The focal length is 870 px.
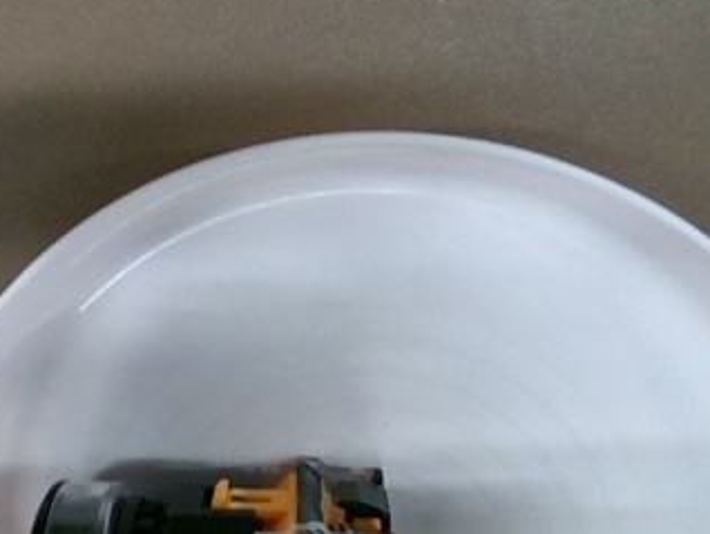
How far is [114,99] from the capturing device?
0.162m

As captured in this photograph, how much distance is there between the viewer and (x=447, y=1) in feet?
0.522

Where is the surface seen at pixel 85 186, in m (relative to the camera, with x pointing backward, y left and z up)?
(-0.166, 0.053, 0.016)

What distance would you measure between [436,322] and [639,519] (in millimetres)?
57

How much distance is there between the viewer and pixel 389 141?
15.5cm

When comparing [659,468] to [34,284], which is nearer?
[34,284]

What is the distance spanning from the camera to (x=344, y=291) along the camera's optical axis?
16.6 cm

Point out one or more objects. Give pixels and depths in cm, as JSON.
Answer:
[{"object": "white plate", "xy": [458, 275], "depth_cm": 16.6}]

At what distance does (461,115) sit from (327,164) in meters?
0.028

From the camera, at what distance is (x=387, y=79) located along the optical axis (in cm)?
16.2

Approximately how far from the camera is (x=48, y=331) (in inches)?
6.37

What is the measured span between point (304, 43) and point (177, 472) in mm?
89

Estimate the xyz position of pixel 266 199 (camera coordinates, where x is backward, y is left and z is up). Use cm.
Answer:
(-16.0, 1.7, 1.2)

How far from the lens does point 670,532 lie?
179 mm

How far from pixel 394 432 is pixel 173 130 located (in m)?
0.073

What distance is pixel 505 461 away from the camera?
17.6cm
